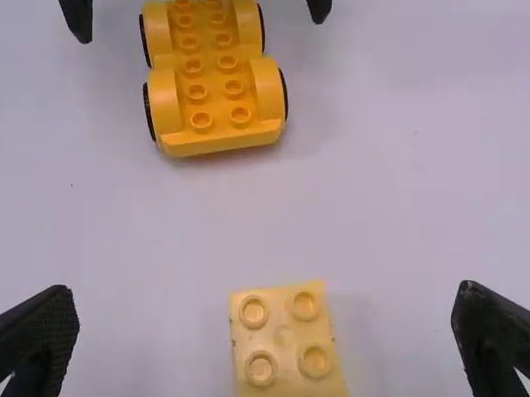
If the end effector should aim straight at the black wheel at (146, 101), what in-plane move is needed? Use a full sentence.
The gripper is lined up with the black wheel at (146, 101) once it moves 4.9 centimeters to the left and 2.3 centimeters up.
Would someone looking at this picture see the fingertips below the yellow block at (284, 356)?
No.
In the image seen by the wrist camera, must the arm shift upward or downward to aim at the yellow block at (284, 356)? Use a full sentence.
In the gripper's camera frame, the direction toward the yellow block at (284, 356) is down.
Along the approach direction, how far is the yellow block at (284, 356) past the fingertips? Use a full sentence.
Ignoring sideways offset, the yellow block at (284, 356) is ahead of the fingertips along the gripper's axis by 1.0 centimeters.
